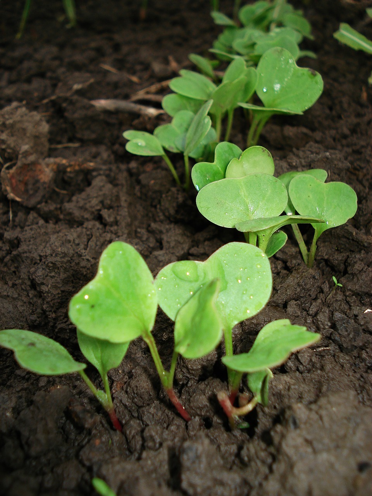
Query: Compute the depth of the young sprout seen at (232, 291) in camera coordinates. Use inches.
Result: In this image, the depth of the young sprout seen at (232, 291) is roughly 3.8 inches.
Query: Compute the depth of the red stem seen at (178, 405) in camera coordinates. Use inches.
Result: In this image, the depth of the red stem seen at (178, 405) is roughly 3.8 inches.
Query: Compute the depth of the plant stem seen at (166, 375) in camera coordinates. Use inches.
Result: In this image, the depth of the plant stem seen at (166, 375) is roughly 3.8 inches.
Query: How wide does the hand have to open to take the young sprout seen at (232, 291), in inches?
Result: In reality, the young sprout seen at (232, 291) is 0.9 inches wide.
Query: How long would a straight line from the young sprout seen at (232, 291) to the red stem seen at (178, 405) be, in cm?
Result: A string stretched from the young sprout seen at (232, 291) to the red stem seen at (178, 405) would measure 2.6 centimetres.
